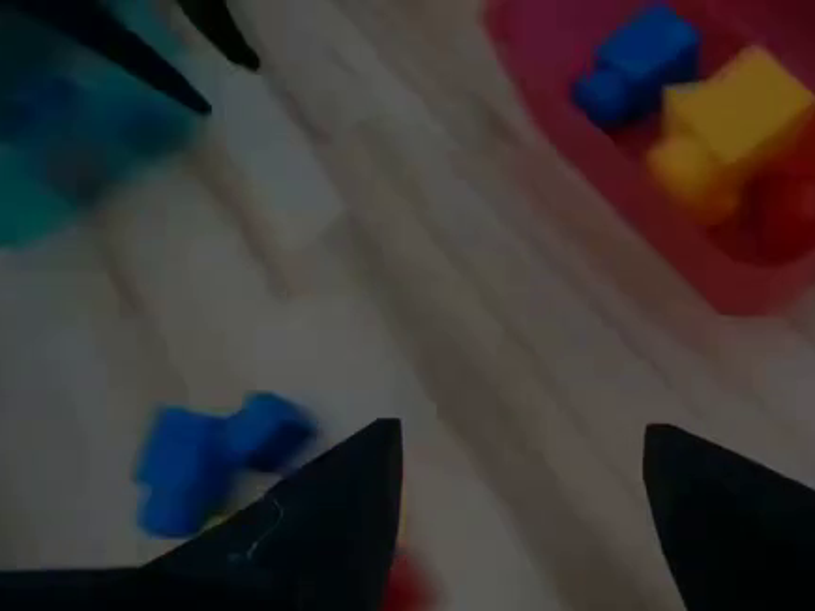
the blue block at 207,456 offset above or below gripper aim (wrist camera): down by 9.3 centimetres
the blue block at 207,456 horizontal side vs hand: left
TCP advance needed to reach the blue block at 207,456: 14.7 centimetres
